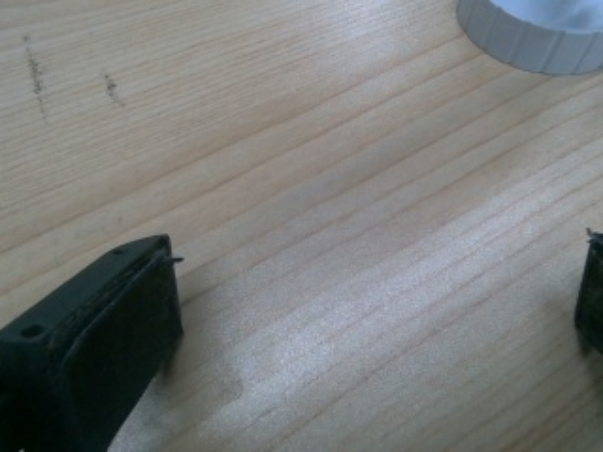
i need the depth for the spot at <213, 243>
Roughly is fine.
roughly 11 centimeters

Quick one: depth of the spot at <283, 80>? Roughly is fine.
roughly 13 centimeters

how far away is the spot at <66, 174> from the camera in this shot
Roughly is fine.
roughly 12 centimeters

